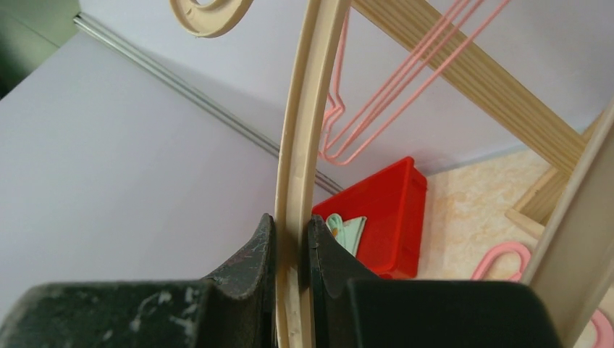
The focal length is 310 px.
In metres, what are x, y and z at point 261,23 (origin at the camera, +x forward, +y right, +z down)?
(0.632, -0.093, -0.309)

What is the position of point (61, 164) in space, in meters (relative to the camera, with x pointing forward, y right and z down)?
(0.763, -0.606, -0.029)

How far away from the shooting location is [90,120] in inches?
32.00

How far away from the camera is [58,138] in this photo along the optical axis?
2.534ft

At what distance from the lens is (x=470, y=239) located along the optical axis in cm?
56.6

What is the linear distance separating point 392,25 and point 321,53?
10.47 inches

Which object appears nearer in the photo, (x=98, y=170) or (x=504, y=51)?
(x=504, y=51)

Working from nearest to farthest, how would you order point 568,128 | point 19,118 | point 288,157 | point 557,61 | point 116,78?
point 288,157 → point 568,128 → point 557,61 → point 19,118 → point 116,78

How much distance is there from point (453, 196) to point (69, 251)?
0.885 metres

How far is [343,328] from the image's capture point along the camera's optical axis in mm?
38

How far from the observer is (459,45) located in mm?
352

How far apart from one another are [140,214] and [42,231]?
0.669ft

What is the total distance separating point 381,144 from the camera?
0.811 metres

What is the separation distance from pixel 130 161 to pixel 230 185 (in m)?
0.276

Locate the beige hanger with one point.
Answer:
(300, 138)

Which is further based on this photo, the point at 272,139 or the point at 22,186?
the point at 272,139

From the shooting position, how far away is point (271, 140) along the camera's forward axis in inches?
39.77

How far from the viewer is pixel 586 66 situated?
454 millimetres
